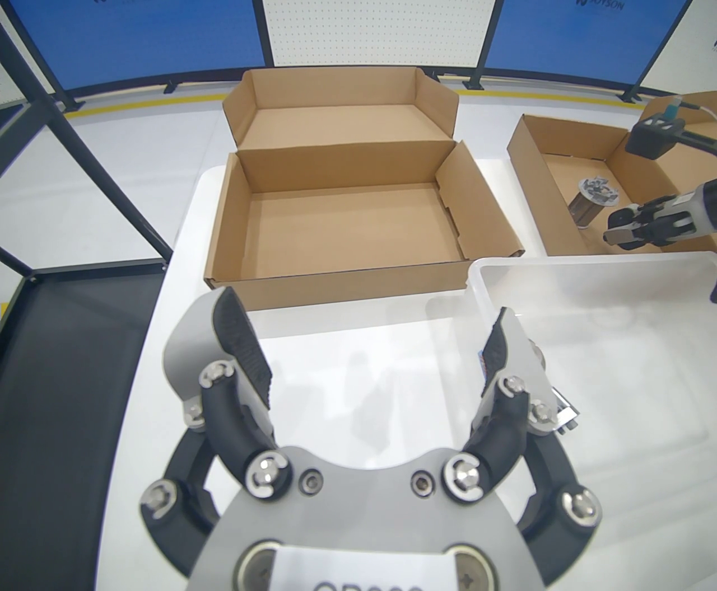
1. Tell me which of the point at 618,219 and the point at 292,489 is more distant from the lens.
point at 618,219
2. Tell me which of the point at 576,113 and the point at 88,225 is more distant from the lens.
point at 576,113
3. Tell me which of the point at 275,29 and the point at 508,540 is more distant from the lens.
point at 275,29
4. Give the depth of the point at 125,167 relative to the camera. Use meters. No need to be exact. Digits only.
1.22
